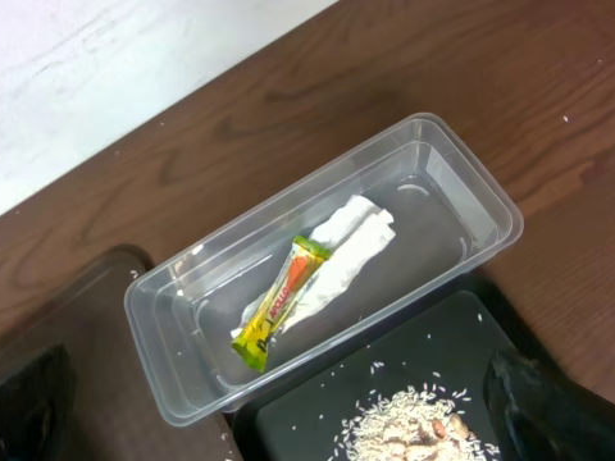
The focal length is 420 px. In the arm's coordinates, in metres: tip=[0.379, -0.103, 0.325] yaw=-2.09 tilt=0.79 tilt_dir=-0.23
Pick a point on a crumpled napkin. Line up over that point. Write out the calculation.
Crumpled napkin: pixel (349, 250)
Going straight down, the gripper lands at: (369, 370)
Error right in the image ≈ -0.012 m
Error up in the image ≈ 0.113 m
Image right, in the arm's axes = (cos(yaw), sin(yaw)) = (cos(-2.09), sin(-2.09)) = (-0.496, -0.868)
Image up, in the arm's axes = (-sin(yaw), cos(yaw)) = (0.868, -0.496)
Move = error right · image right + error up · image up = -0.012 · (-0.496, -0.868) + 0.113 · (0.868, -0.496) = (0.104, -0.046) m
Goal = tip + move = (0.379, -0.103) + (0.104, -0.046) = (0.483, -0.149) m
Length of the move = √(0.104² + (-0.046)²) = 0.114 m
Lined up before moving (within 0.02 m)? 0.114 ≥ 0.02, so no
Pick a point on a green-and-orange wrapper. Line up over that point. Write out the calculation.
Green-and-orange wrapper: pixel (281, 301)
Going straight down, the gripper lands at: (369, 370)
Error right in the image ≈ -0.078 m
Error up in the image ≈ 0.064 m
Image right, in the arm's axes = (cos(yaw), sin(yaw)) = (cos(-2.09), sin(-2.09)) = (-0.496, -0.868)
Image up, in the arm's axes = (-sin(yaw), cos(yaw)) = (0.868, -0.496)
Move = error right · image right + error up · image up = -0.078 · (-0.496, -0.868) + 0.064 · (0.868, -0.496) = (0.094, 0.036) m
Goal = tip + move = (0.379, -0.103) + (0.094, 0.036) = (0.473, -0.067) m
Length of the move = √(0.094² + 0.036²) = 0.101 m
Lined up before moving (within 0.02 m)? 0.101 ≥ 0.02, so no
